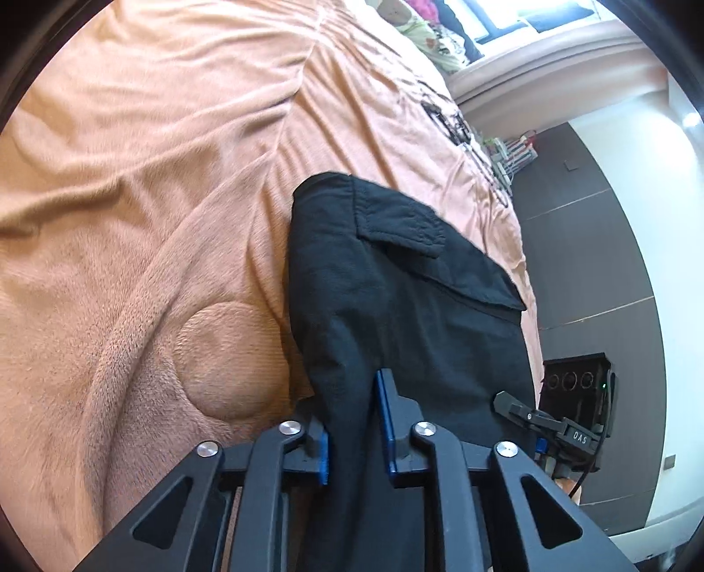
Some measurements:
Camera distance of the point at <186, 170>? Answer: 98mm
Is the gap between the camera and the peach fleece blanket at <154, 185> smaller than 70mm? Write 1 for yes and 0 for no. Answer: 0
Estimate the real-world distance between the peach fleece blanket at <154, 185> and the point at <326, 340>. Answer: 102mm
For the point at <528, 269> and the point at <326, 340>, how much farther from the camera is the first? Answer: 1298mm
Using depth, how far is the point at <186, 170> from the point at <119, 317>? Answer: 73mm
